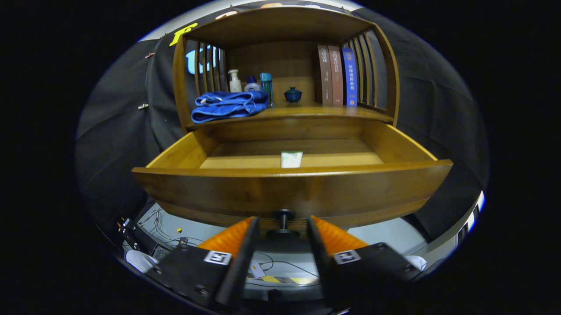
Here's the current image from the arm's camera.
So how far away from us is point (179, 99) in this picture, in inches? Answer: Around 9.9 in
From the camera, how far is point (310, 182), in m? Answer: Around 0.138 m
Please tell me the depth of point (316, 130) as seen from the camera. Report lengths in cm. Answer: Around 42.3 cm
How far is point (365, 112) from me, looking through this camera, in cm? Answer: Around 30.7 cm
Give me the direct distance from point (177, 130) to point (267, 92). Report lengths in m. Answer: Around 0.980 m
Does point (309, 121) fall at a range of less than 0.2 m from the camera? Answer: No
